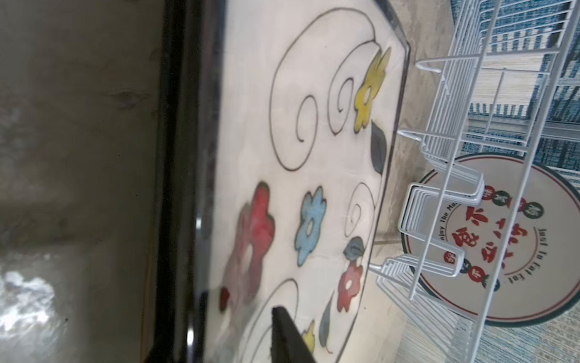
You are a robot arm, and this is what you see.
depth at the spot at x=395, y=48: 0.203 m.
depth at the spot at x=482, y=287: 0.400 m.
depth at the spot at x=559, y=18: 0.480 m.
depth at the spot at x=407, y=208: 0.459 m.
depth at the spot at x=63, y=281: 0.086 m.
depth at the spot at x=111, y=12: 0.077 m.
